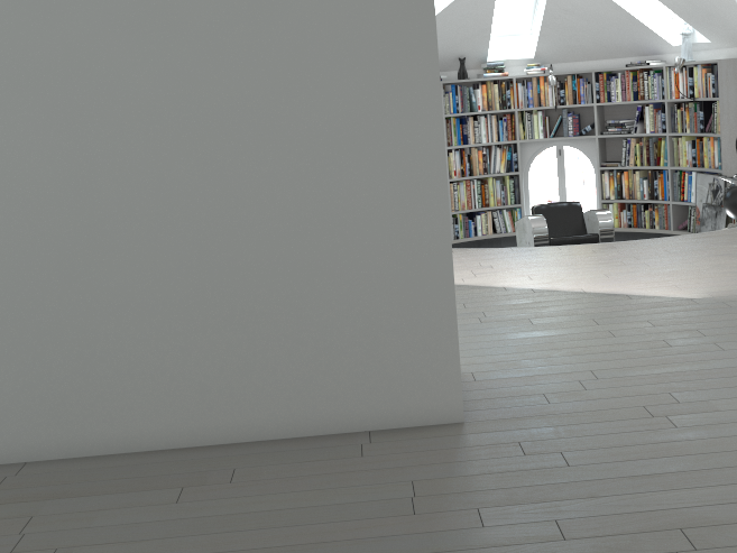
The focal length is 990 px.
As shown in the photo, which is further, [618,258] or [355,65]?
[618,258]

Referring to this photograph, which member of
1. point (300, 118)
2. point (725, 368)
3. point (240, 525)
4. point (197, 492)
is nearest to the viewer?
point (240, 525)

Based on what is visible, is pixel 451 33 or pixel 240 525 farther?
pixel 451 33

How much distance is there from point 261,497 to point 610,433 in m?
1.26

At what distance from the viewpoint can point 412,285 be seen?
12.4 ft

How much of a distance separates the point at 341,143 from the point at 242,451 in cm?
120

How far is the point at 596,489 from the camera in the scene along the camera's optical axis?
3.15 m

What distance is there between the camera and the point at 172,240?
372 centimetres

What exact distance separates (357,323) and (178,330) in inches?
26.3

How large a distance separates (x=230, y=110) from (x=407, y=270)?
2.92 feet

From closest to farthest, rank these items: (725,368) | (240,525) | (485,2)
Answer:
(240,525), (725,368), (485,2)

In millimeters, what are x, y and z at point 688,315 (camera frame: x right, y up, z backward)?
(1674, -206, -5186)

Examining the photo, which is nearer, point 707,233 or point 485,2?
point 707,233

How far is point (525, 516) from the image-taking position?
3.00 metres

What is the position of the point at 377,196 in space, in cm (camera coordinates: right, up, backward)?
(3, 30, -370)

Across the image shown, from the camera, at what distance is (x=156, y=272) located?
3.74 meters

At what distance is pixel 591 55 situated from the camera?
1164 centimetres

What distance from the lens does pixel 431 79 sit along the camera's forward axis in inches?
143

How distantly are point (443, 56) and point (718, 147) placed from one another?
329 cm

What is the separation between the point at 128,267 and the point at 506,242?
865 centimetres

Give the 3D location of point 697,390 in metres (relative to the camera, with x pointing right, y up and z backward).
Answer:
(1.32, -0.46, -3.99)

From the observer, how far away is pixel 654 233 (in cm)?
1135

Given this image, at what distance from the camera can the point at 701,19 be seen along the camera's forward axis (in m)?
9.91
